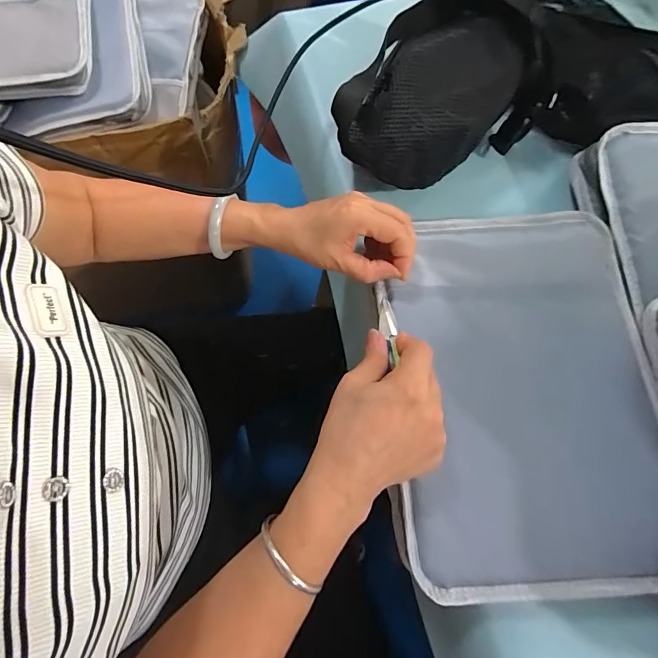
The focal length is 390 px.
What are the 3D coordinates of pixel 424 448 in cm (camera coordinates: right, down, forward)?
(6.2, 7.8, 27.9)

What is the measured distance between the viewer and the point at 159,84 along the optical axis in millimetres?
538

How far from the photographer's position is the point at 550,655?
333 millimetres

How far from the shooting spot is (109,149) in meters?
0.464

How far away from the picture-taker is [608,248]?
0.396 metres

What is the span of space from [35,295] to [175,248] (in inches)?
7.00

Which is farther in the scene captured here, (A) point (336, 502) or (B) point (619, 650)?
(B) point (619, 650)

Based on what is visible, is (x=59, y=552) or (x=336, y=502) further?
(x=336, y=502)

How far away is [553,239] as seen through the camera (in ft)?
1.310

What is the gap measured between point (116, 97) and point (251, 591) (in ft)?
1.971

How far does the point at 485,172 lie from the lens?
445 mm

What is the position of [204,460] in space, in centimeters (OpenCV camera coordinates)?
(-14.5, 14.8, 45.3)

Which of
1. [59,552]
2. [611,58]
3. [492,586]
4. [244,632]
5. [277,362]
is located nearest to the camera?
[59,552]

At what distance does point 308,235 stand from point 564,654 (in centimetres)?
37.6

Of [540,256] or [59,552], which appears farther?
[540,256]

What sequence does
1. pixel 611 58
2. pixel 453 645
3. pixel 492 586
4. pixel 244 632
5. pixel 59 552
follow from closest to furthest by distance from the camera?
pixel 59 552 < pixel 244 632 < pixel 492 586 < pixel 453 645 < pixel 611 58

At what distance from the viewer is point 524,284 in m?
0.378

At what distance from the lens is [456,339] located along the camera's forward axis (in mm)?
363

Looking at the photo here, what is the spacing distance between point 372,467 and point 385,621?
1.786 feet

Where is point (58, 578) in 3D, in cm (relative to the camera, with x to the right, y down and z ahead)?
(-12.6, 11.5, 18.1)

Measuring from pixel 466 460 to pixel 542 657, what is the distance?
0.478ft

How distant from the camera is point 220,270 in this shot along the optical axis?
0.930 m

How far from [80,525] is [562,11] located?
0.655 meters
